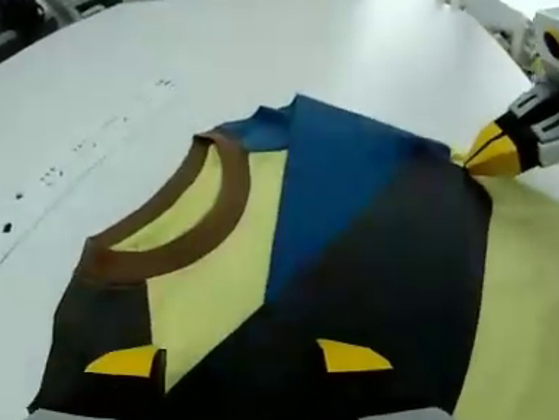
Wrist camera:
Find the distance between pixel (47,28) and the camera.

112.8 cm

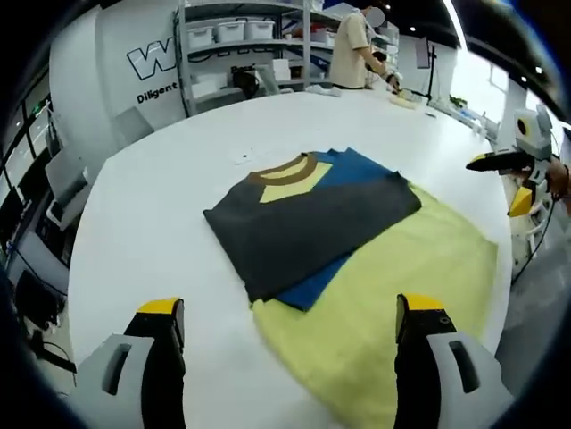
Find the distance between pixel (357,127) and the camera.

52.1 cm

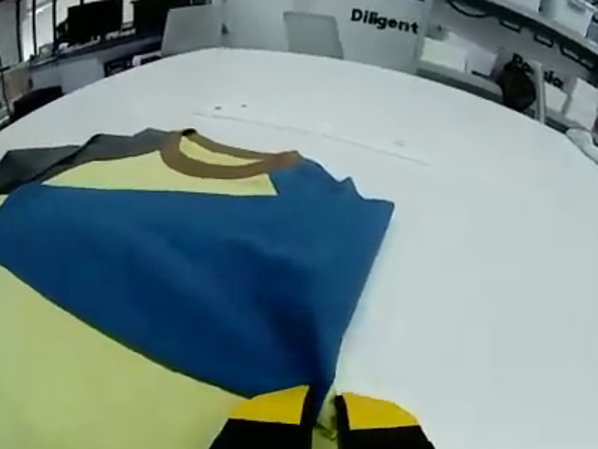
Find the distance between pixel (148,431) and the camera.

9.5 cm

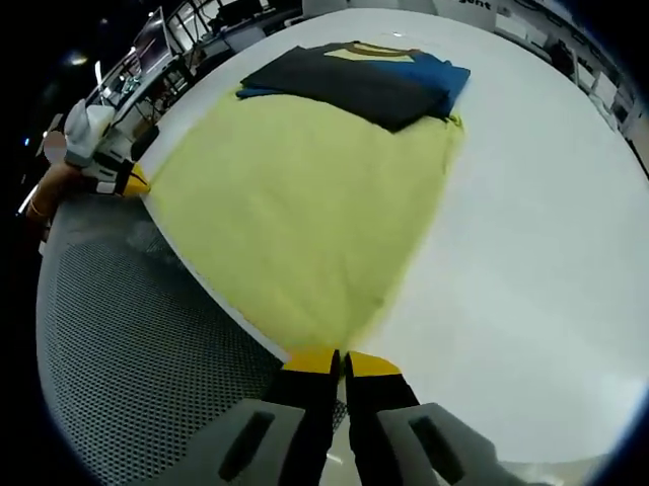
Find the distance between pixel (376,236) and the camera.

13.8 cm

